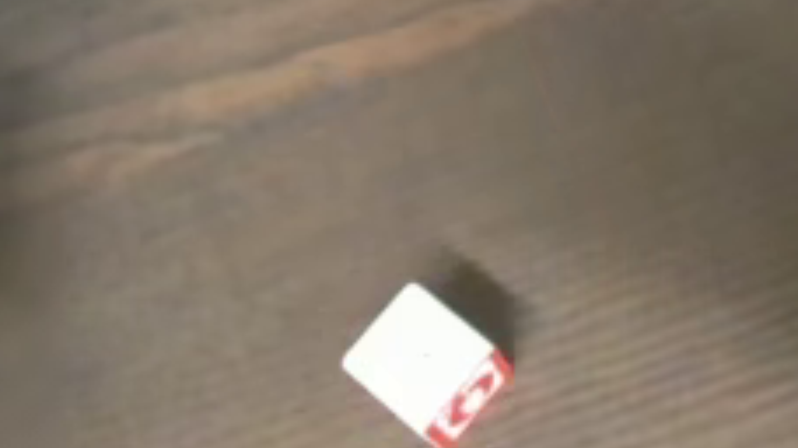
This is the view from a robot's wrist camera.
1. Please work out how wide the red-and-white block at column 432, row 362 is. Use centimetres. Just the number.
3.9
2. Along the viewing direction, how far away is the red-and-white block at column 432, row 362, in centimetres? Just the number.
29.9
